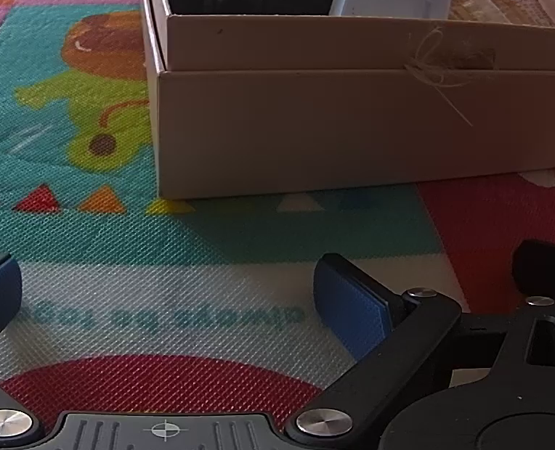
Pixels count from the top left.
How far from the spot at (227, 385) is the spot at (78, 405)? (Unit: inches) 1.5 inches
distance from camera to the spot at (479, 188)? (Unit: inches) 8.5 inches
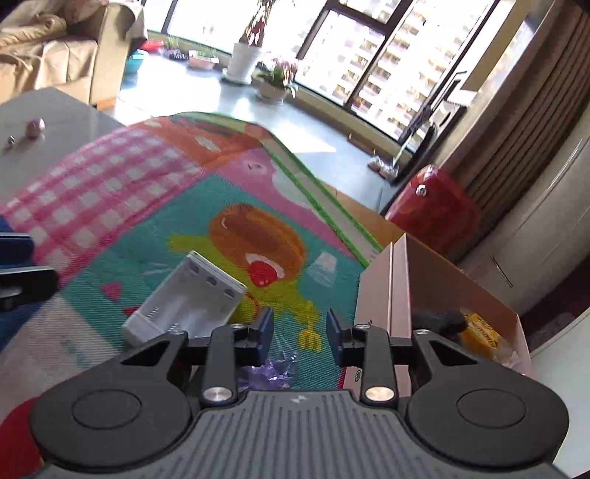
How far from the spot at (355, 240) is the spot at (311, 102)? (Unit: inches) 101.3 inches
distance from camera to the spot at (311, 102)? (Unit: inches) 95.7 inches
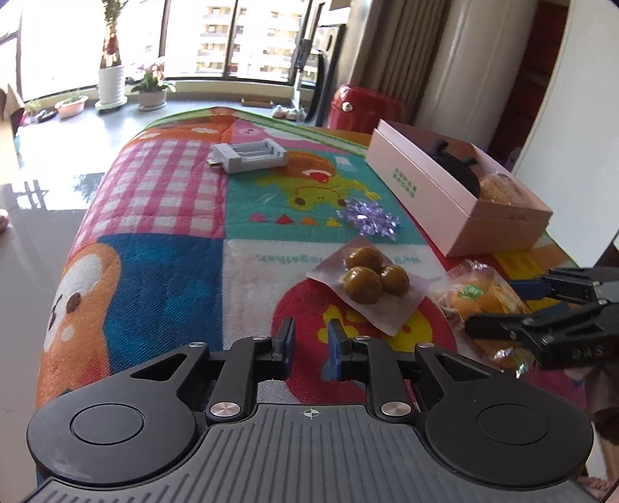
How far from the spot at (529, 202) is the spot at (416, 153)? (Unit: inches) 7.6 inches
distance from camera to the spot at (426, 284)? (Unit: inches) 8.9 inches
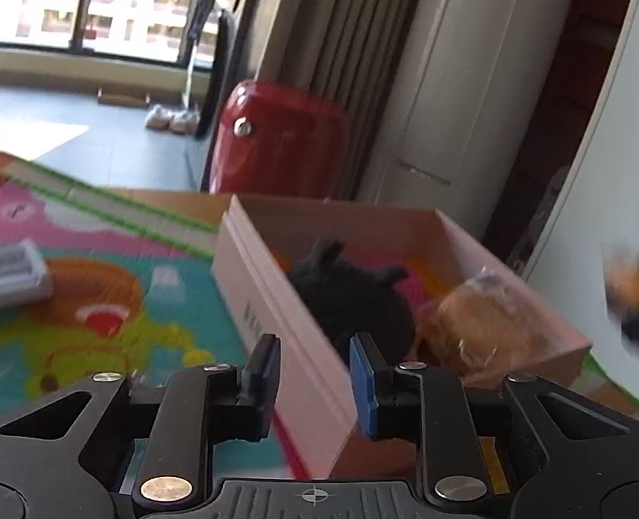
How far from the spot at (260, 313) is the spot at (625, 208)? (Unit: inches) 29.2 inches
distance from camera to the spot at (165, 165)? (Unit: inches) 73.7 inches
